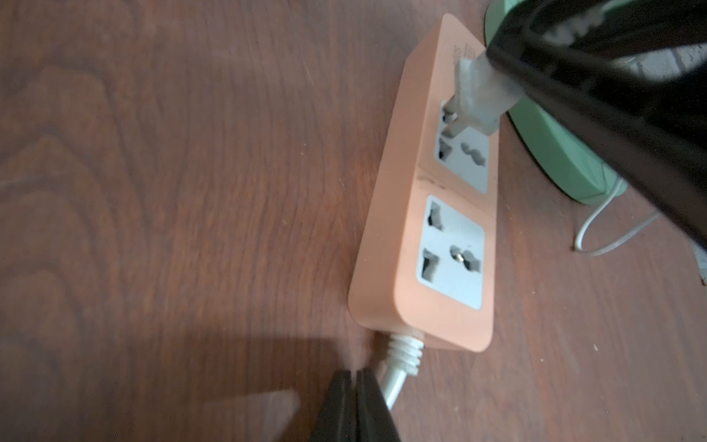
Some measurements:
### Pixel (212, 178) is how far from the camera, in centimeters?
9.1 centimeters, roughly.

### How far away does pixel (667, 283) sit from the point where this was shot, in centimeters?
31.5 centimeters, roughly.

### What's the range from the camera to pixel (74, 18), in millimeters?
Approximately 82 millimeters.

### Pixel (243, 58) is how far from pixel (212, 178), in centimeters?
Close to 4.9 centimeters.

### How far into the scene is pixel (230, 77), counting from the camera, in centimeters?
Roughly 10.2 centimeters.

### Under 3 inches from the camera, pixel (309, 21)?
No.

